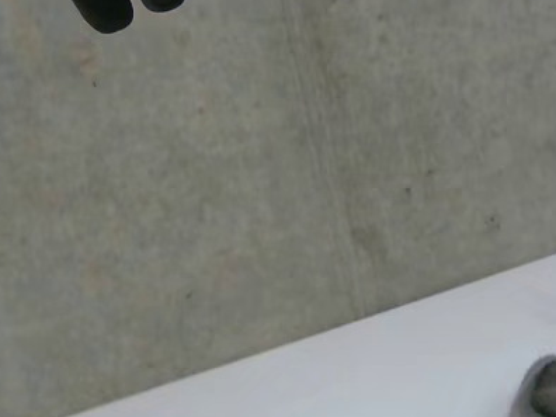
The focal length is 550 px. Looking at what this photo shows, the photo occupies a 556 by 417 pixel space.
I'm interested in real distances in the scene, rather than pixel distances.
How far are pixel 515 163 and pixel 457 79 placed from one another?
14.9cm

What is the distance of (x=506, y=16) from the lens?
70.6 centimetres

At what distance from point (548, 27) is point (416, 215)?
1.056 ft

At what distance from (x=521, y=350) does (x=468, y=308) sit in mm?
127

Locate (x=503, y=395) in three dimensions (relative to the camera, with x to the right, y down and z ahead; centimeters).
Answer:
(20.5, 17.0, 49.5)

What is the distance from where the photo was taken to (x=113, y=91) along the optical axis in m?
0.649

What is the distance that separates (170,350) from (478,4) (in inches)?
23.56

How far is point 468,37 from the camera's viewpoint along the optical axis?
70.3cm

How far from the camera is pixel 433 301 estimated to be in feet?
2.410

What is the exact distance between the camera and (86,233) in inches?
26.47

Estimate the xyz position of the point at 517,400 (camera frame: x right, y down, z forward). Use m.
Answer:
(0.192, 0.155, 0.436)

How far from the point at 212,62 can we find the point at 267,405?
15.45 inches

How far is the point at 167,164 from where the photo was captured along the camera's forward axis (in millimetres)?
672

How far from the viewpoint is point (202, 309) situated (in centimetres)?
70.8

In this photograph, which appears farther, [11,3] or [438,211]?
[438,211]

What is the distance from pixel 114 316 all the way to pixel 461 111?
51.3 centimetres

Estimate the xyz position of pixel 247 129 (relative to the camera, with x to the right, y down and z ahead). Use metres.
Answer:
(-0.036, -0.097, 0.680)

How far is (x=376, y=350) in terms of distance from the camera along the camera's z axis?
2.113 ft

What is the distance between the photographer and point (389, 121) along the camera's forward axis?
0.705 meters
